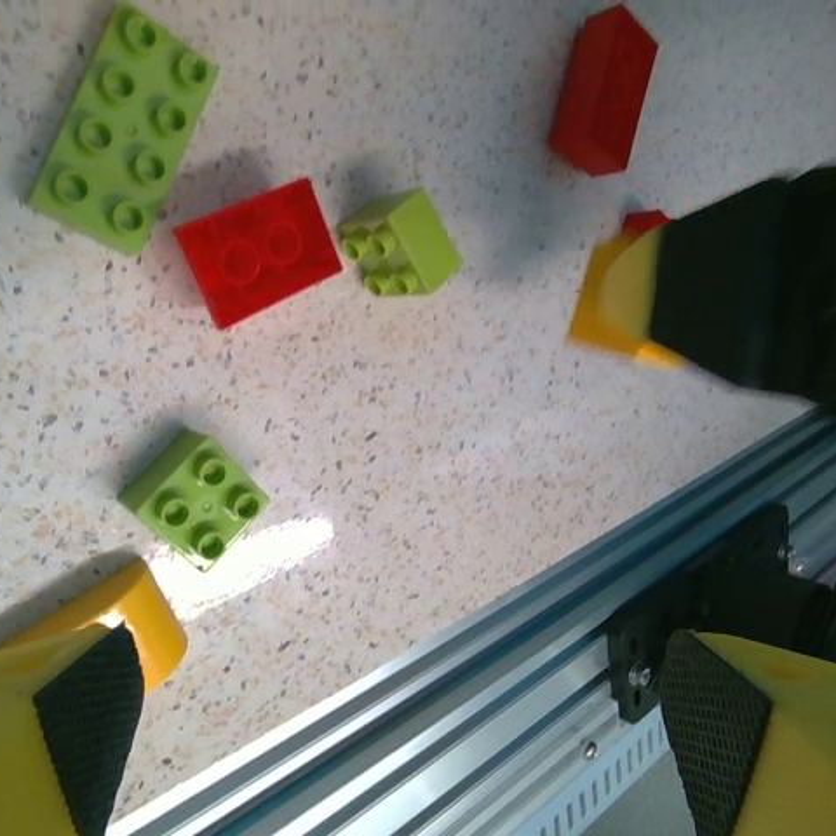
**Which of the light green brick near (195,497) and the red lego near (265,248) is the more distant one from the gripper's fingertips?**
the red lego

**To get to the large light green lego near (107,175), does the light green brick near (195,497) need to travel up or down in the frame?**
up

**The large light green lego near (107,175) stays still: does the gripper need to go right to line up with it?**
no

